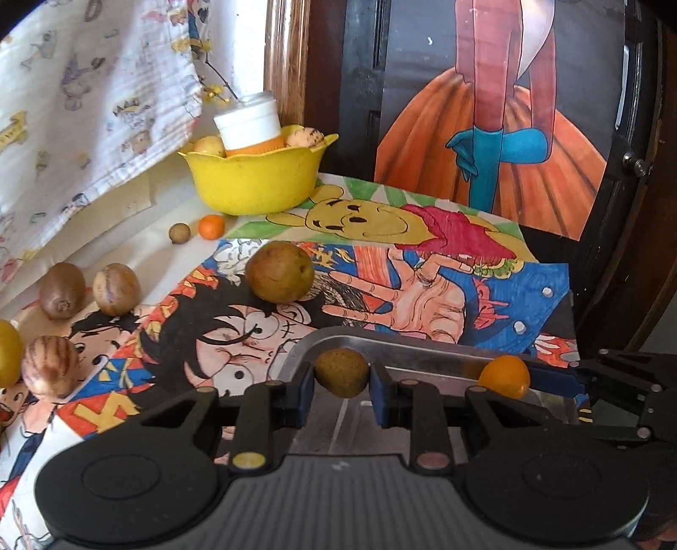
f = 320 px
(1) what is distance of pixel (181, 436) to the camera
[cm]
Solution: Around 6.4 centimetres.
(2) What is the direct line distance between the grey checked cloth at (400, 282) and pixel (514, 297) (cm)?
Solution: No grey checked cloth in view.
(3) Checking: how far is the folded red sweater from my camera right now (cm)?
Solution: No folded red sweater in this image.
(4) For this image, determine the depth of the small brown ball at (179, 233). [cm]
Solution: Around 33.5 centimetres.
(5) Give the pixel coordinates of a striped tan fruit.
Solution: (116, 289)
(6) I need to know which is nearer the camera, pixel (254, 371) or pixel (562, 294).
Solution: Pixel (254, 371).
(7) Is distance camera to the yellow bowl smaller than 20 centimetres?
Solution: No.
